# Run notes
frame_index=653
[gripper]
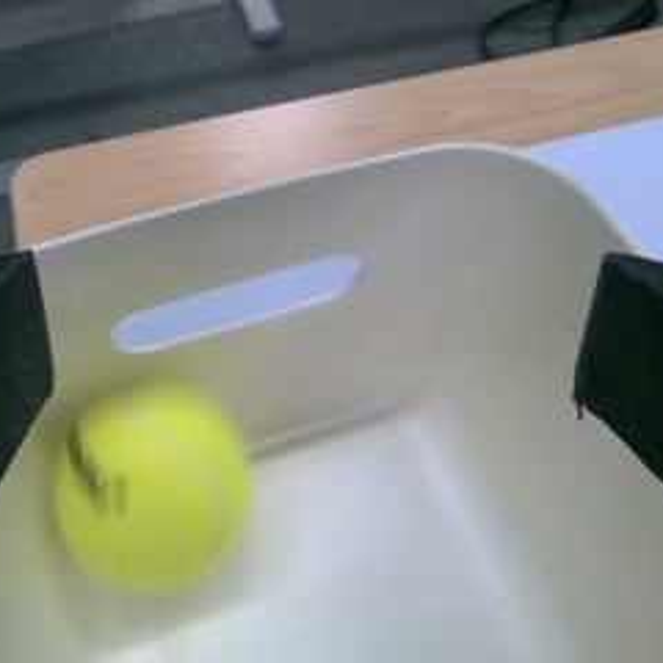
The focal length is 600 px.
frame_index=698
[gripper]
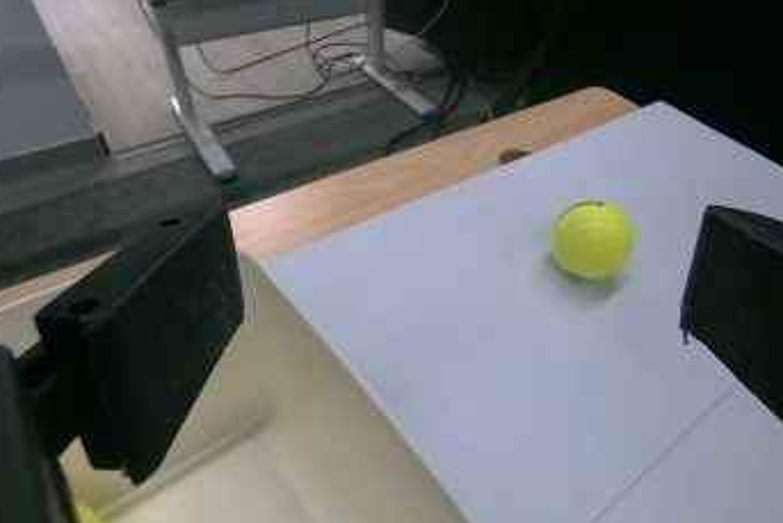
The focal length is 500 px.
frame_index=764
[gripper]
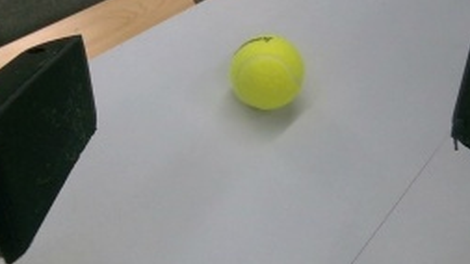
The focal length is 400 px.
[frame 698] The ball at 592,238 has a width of 6.4cm.
